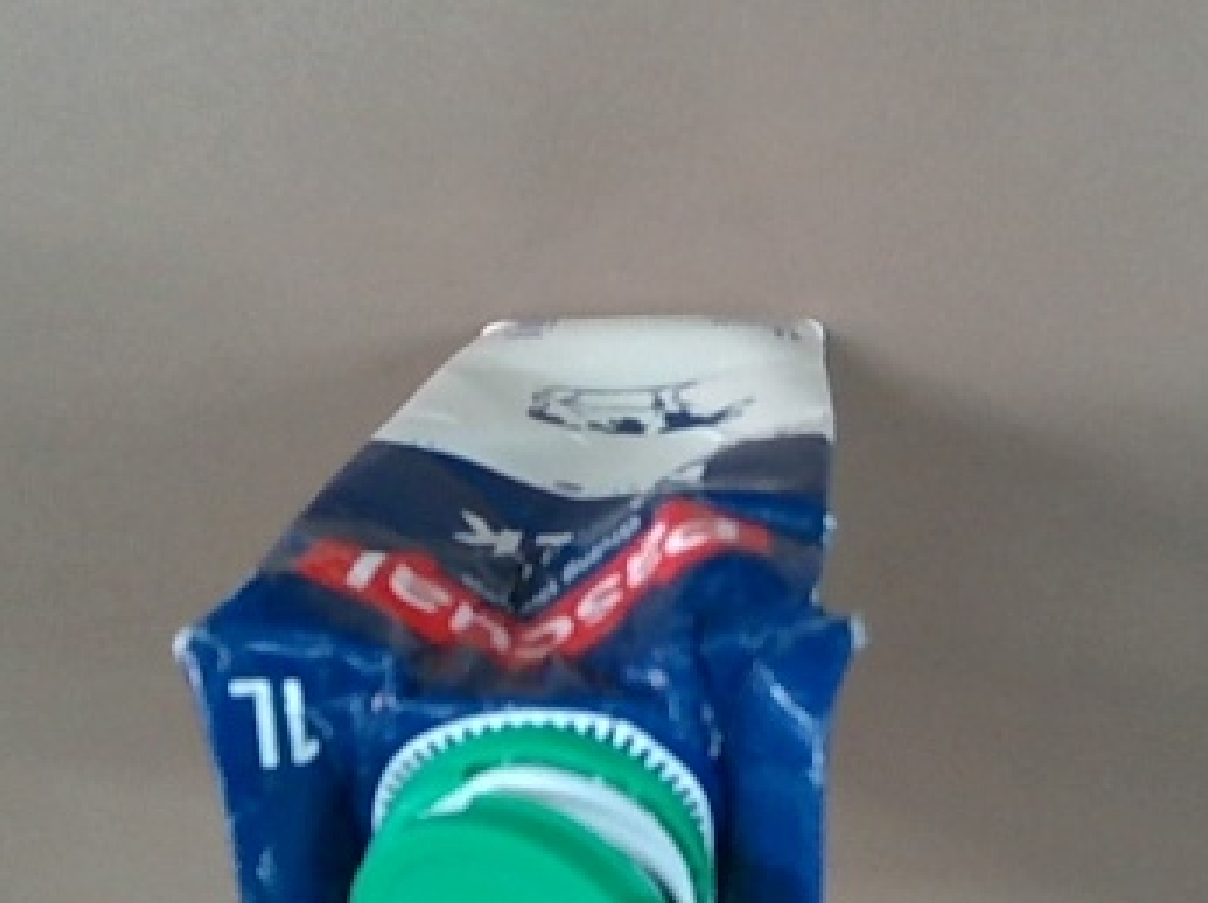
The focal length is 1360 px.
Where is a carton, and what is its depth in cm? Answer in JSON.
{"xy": [554, 687], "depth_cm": 12.5}
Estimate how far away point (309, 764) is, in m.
0.125
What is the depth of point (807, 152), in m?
0.286
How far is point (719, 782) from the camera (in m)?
0.125
